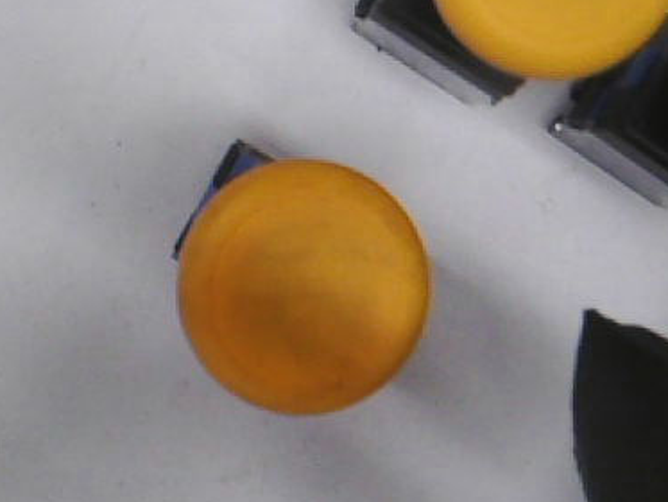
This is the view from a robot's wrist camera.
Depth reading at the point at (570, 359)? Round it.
About 22 cm
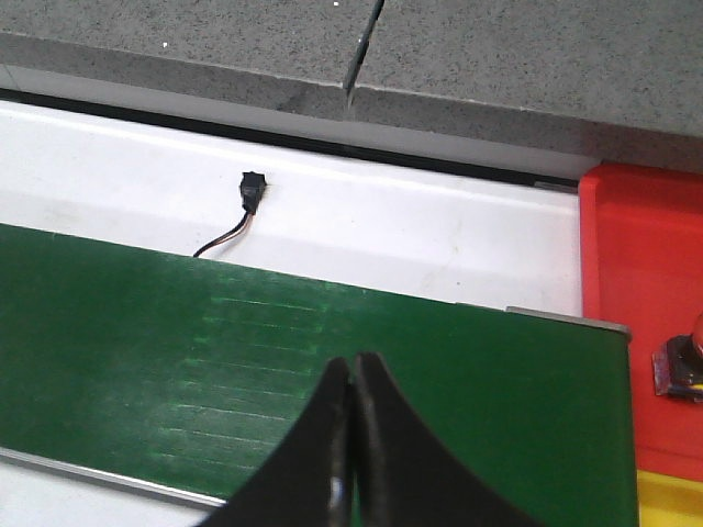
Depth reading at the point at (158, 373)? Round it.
About 34 cm
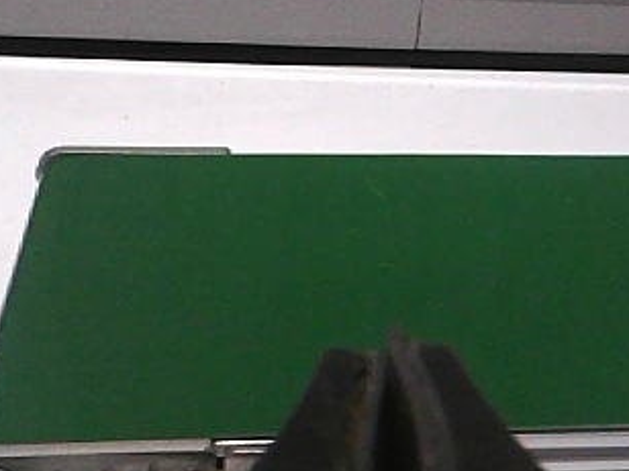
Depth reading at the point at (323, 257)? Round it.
About 39 cm
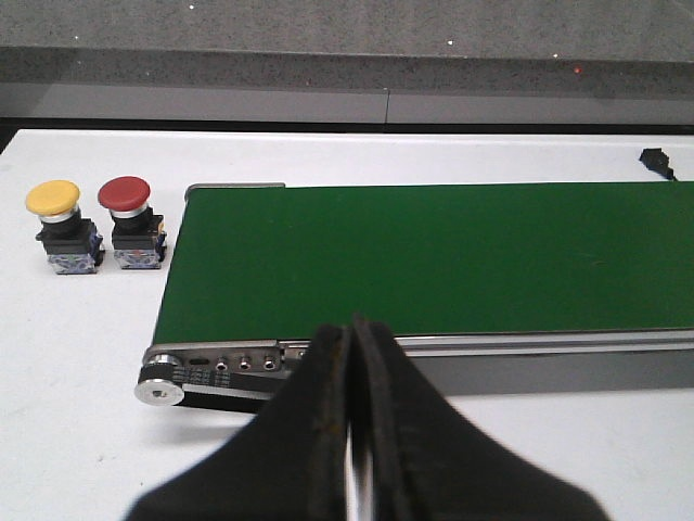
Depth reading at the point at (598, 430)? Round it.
About 36 cm
